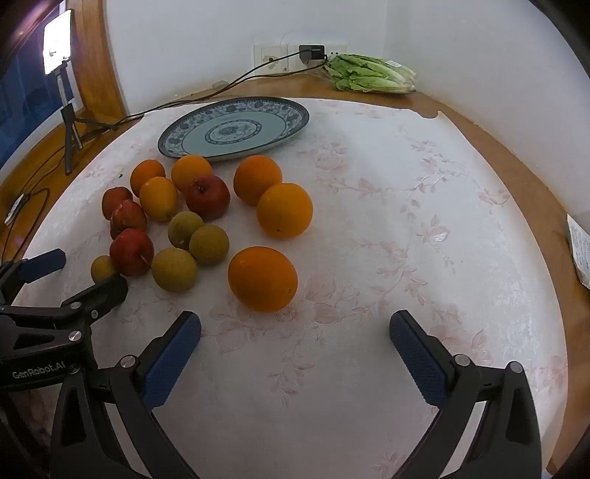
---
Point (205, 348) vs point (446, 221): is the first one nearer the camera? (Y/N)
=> Y
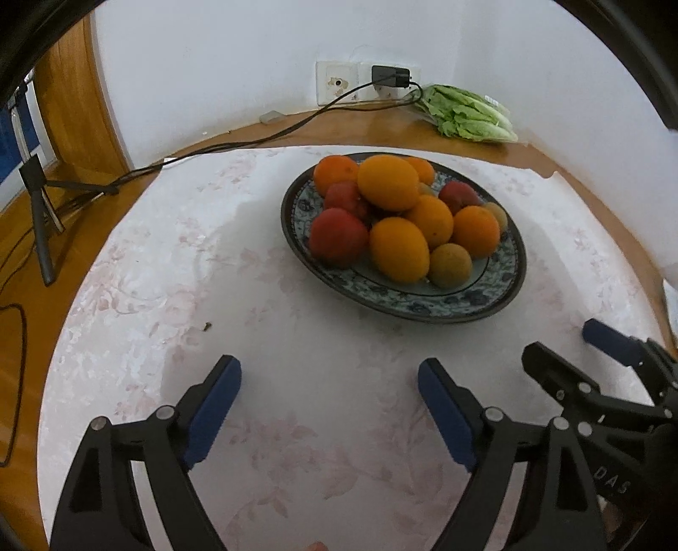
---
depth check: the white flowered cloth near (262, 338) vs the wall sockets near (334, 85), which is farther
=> The wall sockets
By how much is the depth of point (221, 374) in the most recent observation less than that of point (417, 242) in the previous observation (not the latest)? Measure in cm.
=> 5.0 cm
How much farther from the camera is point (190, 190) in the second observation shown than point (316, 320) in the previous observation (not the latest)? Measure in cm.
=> 10.4 cm
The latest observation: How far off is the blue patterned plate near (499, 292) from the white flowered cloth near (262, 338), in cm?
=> Approx. 13.6 cm
